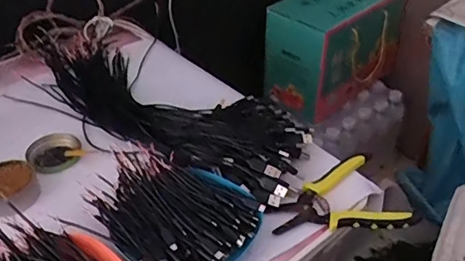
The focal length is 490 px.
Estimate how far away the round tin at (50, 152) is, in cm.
63.6
